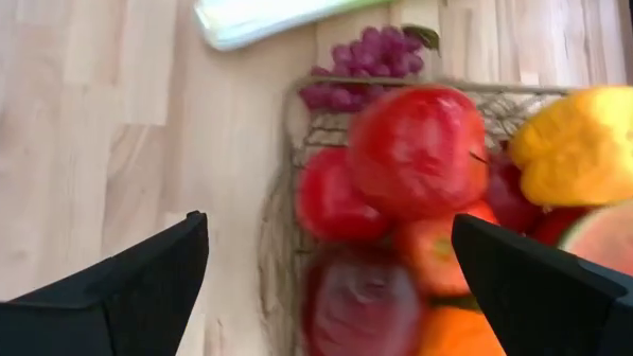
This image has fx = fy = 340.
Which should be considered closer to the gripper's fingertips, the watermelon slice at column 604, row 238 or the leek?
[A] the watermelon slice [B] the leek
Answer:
A
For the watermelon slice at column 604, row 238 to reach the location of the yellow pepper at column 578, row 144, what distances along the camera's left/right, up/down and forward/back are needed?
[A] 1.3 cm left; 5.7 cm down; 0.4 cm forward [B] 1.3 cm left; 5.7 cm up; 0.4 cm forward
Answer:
B
